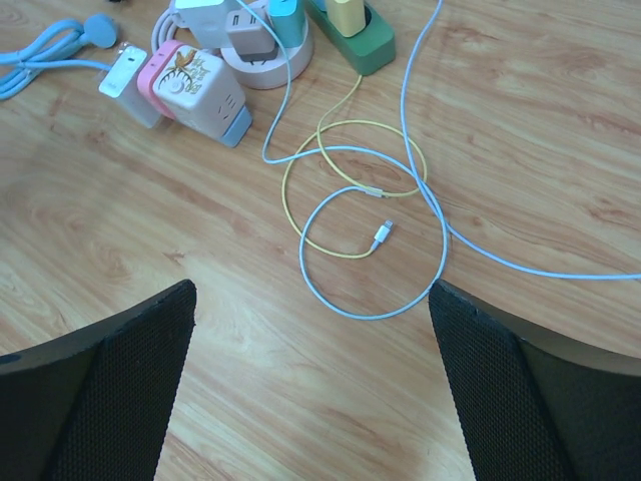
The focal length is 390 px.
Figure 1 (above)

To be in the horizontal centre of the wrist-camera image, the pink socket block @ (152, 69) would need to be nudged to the right.
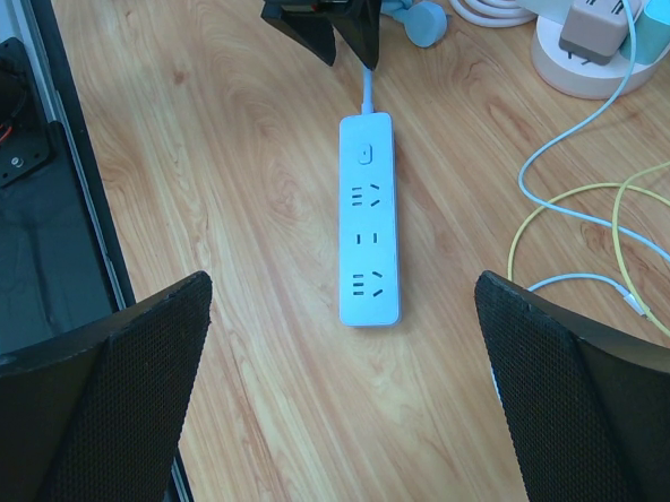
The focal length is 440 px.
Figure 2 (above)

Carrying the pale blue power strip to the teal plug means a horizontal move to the right in the frame.
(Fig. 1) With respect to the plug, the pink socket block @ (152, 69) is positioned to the left in the frame.
